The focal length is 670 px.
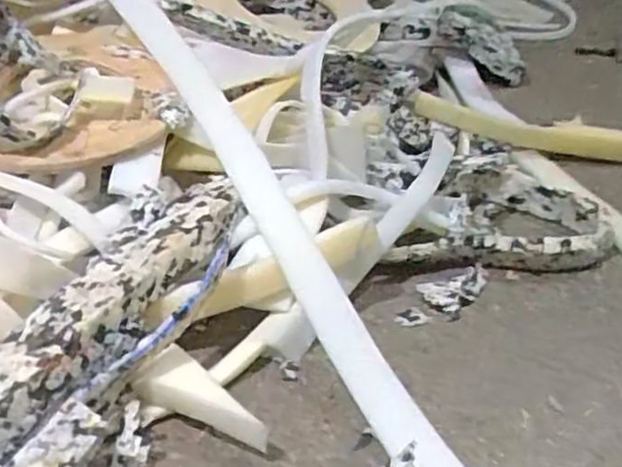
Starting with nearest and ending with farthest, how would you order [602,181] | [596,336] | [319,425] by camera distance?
[319,425] → [596,336] → [602,181]

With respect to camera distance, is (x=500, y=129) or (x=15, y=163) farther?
(x=500, y=129)

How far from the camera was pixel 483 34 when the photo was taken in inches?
46.25

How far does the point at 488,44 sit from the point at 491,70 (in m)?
0.047

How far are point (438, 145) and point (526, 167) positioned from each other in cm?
12.6

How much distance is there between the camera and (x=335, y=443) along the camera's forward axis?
57.2 centimetres

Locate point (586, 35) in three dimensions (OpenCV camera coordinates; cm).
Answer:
(53.2, -38.2, 128.4)

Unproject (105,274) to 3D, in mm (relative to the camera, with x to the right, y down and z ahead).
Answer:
(-195, 38, 636)

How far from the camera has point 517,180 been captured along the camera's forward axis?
2.736ft

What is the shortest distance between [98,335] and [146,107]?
324 millimetres

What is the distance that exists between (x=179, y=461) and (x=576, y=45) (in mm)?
1103

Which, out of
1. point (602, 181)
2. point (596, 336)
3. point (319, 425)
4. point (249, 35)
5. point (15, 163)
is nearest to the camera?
point (319, 425)

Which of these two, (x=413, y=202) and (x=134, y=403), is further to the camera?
(x=413, y=202)

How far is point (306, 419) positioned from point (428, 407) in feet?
0.361

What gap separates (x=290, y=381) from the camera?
0.634 meters

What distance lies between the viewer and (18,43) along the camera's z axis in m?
0.865

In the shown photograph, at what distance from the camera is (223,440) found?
0.577 m

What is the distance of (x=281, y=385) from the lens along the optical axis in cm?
63.0

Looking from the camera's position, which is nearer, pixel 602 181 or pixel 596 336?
pixel 596 336

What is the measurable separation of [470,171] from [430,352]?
0.282m

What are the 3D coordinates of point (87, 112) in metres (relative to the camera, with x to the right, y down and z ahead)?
(-0.260, -0.141, 0.782)

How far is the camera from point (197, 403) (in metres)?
0.577

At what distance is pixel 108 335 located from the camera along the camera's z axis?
1.926ft
